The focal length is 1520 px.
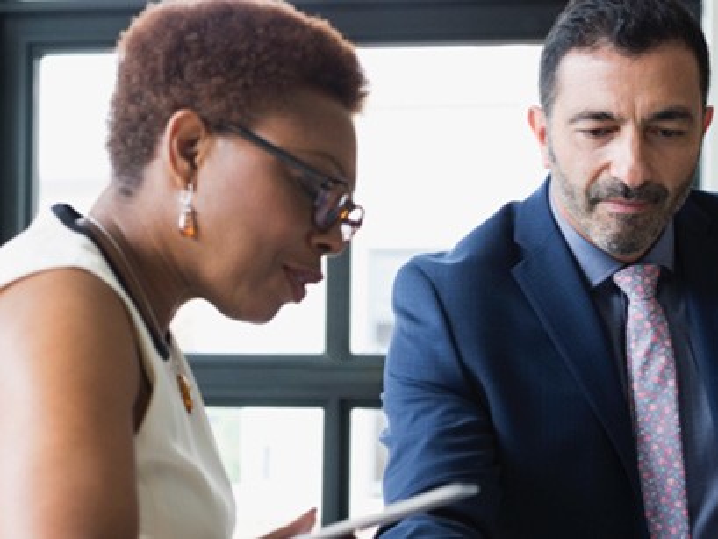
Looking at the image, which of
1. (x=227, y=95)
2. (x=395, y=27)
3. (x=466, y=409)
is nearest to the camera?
(x=227, y=95)

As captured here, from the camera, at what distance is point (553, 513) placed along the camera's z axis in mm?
1911

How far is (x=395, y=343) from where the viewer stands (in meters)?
2.02

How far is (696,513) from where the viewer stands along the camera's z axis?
6.22 ft

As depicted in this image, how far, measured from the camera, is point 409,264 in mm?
2042

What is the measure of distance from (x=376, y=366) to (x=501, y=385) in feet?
3.40

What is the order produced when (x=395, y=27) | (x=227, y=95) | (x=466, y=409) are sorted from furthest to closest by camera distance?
(x=395, y=27) → (x=466, y=409) → (x=227, y=95)

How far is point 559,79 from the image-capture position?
6.59 feet

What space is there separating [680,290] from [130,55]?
976mm

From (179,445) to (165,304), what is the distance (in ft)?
0.53

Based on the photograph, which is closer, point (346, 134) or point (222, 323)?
point (346, 134)

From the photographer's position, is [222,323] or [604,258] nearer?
[604,258]

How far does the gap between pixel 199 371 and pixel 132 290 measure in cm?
177

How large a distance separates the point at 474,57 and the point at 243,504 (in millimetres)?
1041

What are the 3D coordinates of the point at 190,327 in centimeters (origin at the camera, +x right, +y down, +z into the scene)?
(-34, 12, 307)

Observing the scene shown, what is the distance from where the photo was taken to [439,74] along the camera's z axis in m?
2.99

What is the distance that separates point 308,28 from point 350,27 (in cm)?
166

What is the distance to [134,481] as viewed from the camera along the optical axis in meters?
1.04

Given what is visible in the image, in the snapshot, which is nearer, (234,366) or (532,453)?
(532,453)

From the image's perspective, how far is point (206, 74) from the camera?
1.25m

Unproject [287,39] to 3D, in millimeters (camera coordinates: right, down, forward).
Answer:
(-60, -193, 1279)

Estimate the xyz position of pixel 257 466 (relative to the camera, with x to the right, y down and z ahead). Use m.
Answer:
(-0.21, 0.40, 3.10)

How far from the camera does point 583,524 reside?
75.0 inches
